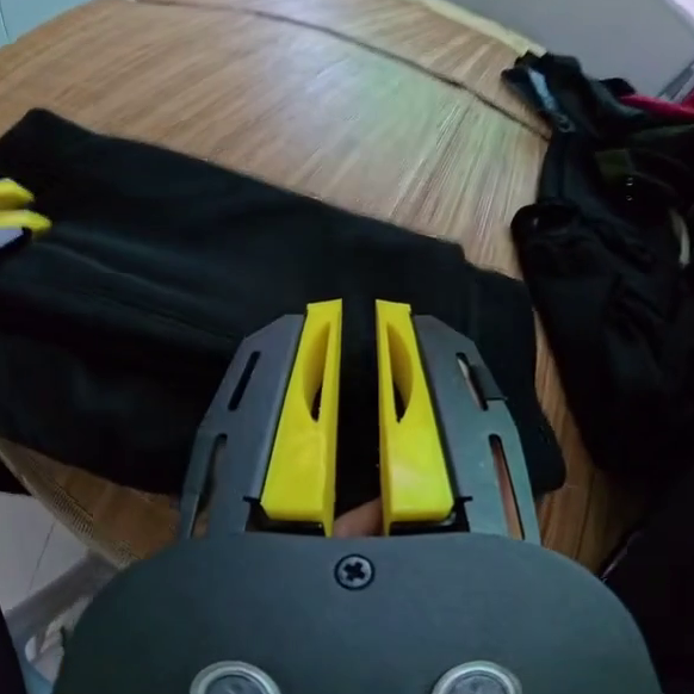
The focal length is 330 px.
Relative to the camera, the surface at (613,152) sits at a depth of 39 centimeters.
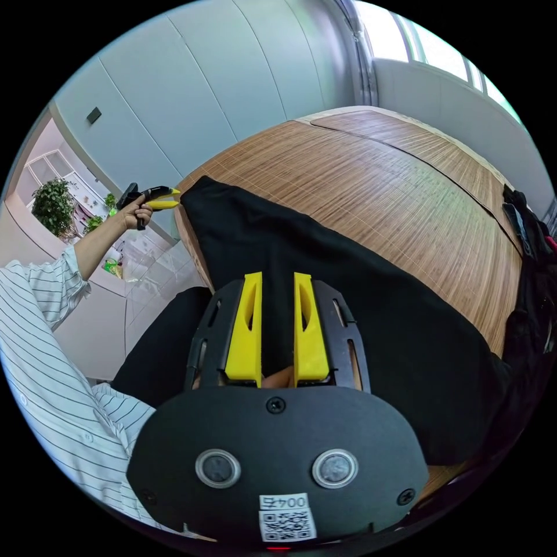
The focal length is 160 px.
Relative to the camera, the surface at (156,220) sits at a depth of 111 centimeters.
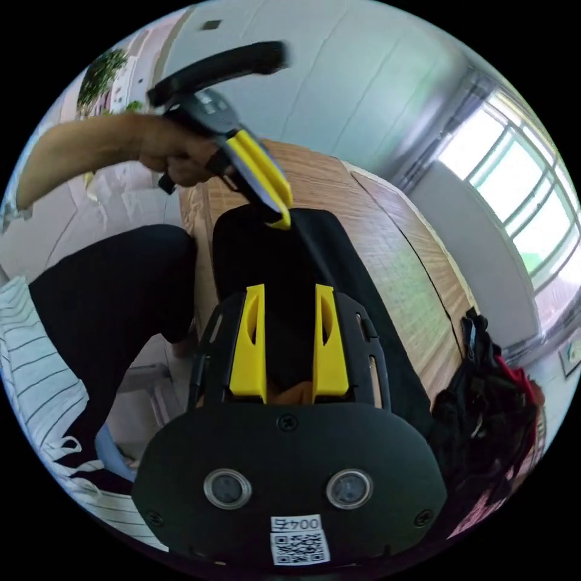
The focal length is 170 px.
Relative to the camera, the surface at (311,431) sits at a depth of 4 centimeters.
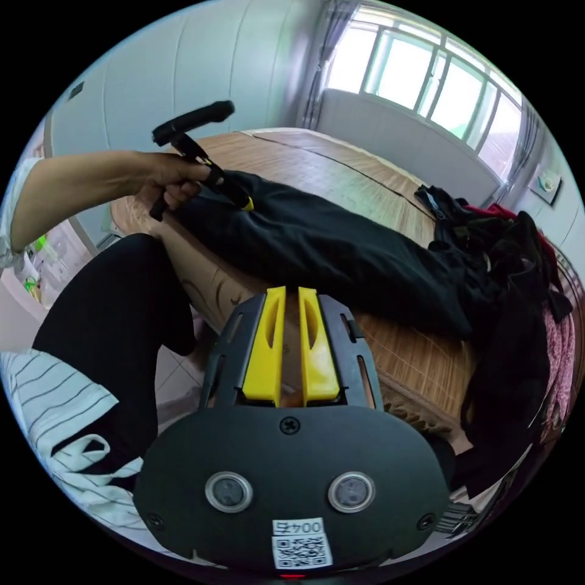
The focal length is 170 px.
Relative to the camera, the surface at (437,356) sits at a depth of 23 centimeters.
